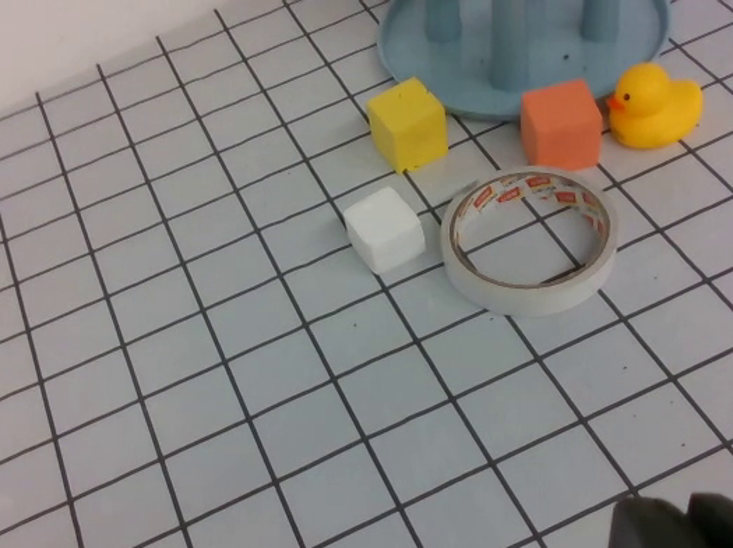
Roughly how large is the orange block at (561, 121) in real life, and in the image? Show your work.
Real span: about 4.7 cm
Edge pixels: (561, 84), (561, 168)
Span in pixels = 168 - 84 = 84 px
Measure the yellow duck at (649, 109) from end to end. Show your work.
Real span: about 5.0 cm
Edge pixels: (614, 93), (693, 129)
Span in pixels = sqrt((693 - 614)^2 + (129 - 93)^2) = 87 px
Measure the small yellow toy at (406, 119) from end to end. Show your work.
Real span: about 4.8 cm
Edge pixels: (392, 88), (426, 162)
Span in pixels = sqrt((426 - 392)^2 + (162 - 88)^2) = 81 px
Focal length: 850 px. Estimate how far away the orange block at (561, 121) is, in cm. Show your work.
Distance = focal length * real span / span in pixels = 850 * 4.7 / 84 = 47.6 cm
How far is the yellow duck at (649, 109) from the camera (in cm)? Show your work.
Distance = focal length * real span / span in pixels = 850 * 5.0 / 87 = 48.9 cm
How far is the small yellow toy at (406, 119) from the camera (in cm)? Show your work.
Distance = focal length * real span / span in pixels = 850 * 4.8 / 81 = 50.4 cm
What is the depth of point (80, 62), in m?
0.637
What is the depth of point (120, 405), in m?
0.456
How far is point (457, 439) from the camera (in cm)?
41.1
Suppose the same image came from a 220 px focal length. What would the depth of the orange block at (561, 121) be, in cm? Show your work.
Distance = focal length * real span / span in pixels = 220 * 4.7 / 84 = 12.3 cm
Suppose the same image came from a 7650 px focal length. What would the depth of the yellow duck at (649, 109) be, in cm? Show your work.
Distance = focal length * real span / span in pixels = 7650 * 5.0 / 87 = 439.7 cm
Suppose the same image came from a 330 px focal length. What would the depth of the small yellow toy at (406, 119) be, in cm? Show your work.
Distance = focal length * real span / span in pixels = 330 * 4.8 / 81 = 19.6 cm
